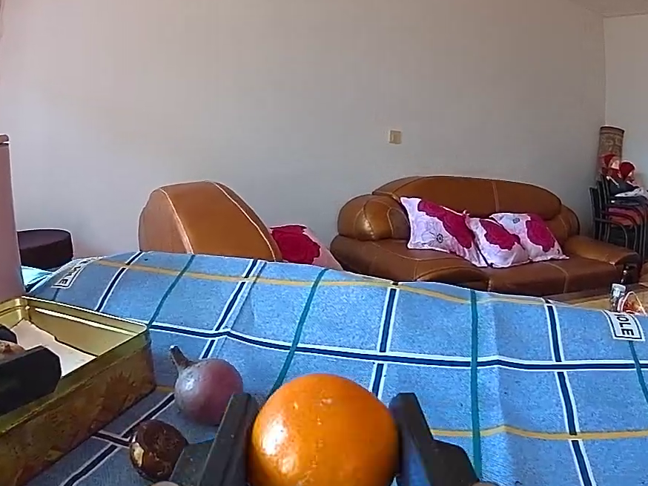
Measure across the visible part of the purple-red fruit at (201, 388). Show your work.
Physical span ≈ 4.6 cm
Endpoints: (192, 421), (210, 357)
Apparent span = √((210 − 192)² + (421 − 357)²) = 66 px
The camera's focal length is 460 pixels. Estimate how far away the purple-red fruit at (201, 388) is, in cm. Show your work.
Distance = focal length × physical span / apparent span = 460 × 4.6 / 66 = 32.1 cm
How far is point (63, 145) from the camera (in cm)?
214.8
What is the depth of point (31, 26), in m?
1.847
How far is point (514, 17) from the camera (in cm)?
302.9
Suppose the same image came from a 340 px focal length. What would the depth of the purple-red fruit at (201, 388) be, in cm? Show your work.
Distance = focal length × physical span / apparent span = 340 × 4.6 / 66 = 23.7 cm
